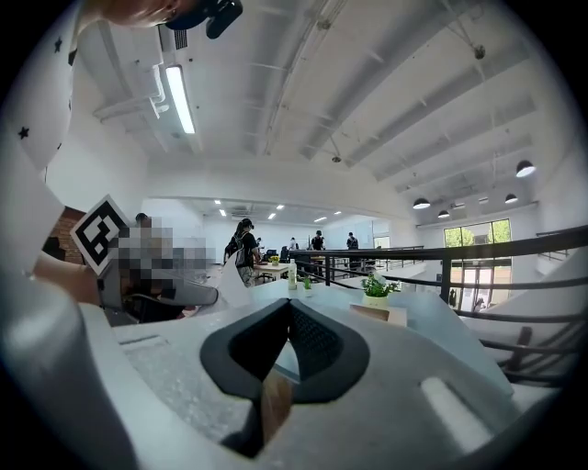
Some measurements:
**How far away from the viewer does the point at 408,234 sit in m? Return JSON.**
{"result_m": 5.13}

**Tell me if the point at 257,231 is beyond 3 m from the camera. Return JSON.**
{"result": true}

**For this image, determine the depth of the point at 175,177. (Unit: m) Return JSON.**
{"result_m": 2.50}

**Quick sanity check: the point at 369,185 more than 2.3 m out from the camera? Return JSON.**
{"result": true}

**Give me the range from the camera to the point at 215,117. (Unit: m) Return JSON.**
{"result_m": 2.02}

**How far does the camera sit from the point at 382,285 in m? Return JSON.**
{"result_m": 0.51}

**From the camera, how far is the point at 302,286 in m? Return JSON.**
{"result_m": 1.02}

